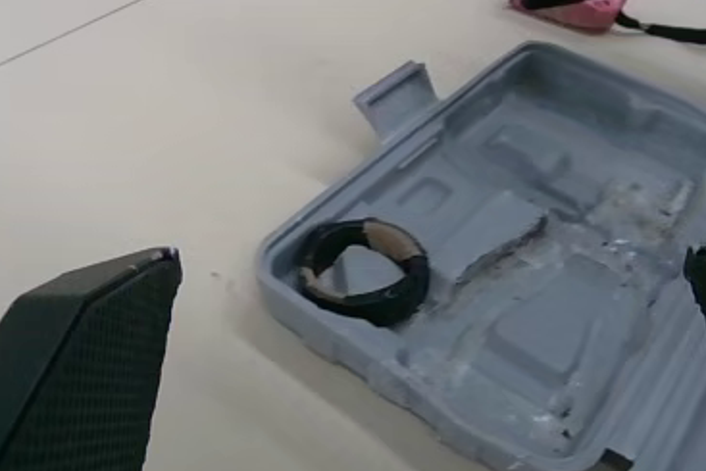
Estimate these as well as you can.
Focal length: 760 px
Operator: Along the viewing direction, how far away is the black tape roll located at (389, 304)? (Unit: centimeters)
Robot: 23.7
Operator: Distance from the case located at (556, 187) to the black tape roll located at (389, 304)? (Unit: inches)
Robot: 3.8
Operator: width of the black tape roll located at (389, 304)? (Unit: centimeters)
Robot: 4.4
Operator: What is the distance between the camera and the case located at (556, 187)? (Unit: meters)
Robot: 0.294
